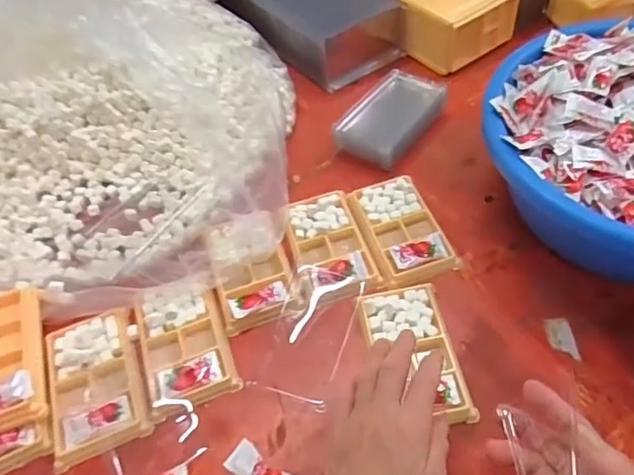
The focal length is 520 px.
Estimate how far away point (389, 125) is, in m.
0.630
